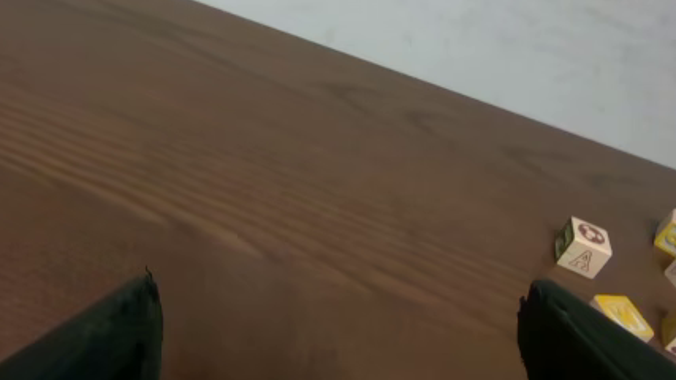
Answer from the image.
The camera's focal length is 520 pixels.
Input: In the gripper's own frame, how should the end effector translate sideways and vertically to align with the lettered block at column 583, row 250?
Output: Right: 18.2cm, down: 18.5cm.
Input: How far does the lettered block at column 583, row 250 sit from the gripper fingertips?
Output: 35.0cm.
